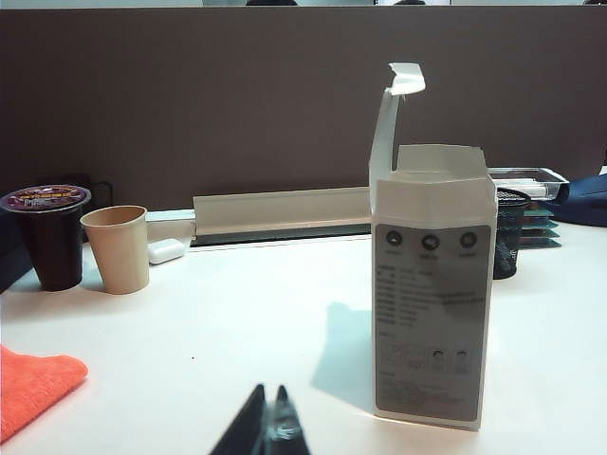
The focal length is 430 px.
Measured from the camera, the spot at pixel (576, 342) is 41.7 centimeters away.
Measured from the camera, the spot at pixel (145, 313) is 48.5 centimeters away.
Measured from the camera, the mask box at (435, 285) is 28.1 centimeters away.
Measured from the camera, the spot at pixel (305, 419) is 33.5 centimeters away.
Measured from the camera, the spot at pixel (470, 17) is 71.2 centimeters away.
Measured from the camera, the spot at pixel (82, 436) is 32.3 centimeters away.
